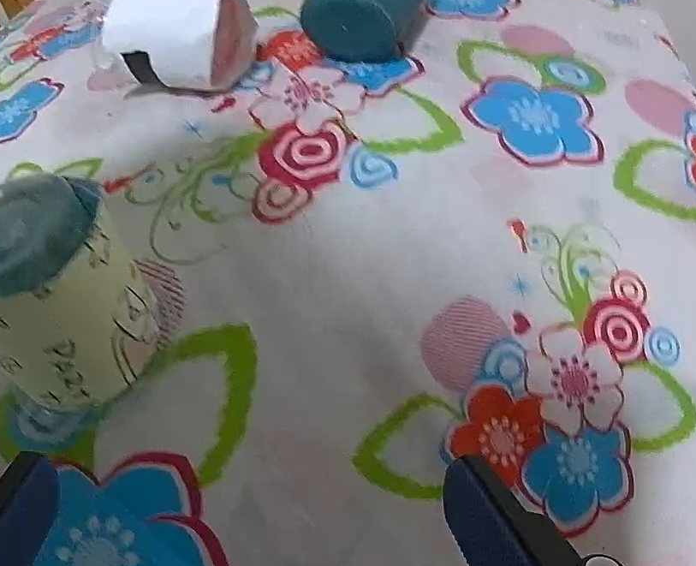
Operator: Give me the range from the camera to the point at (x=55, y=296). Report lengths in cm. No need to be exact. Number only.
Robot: 14
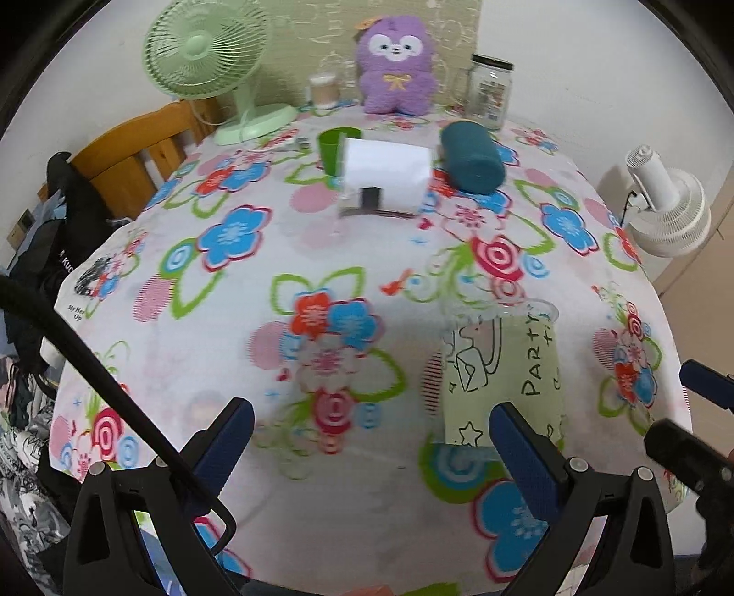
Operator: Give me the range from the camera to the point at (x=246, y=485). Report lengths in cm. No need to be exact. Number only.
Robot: 14
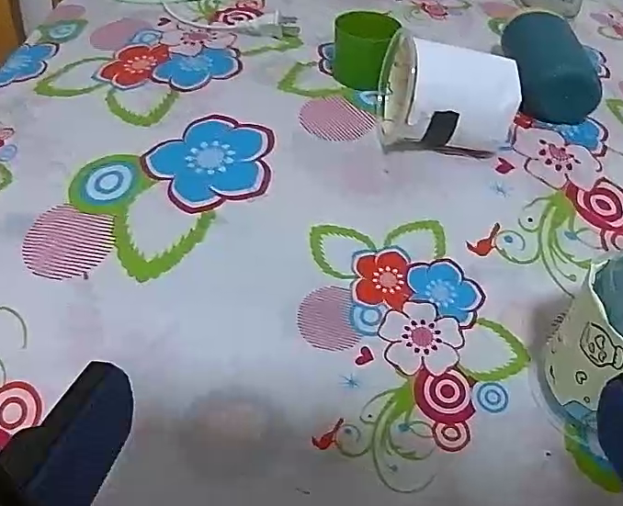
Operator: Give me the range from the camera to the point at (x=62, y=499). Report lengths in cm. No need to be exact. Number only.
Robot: 8
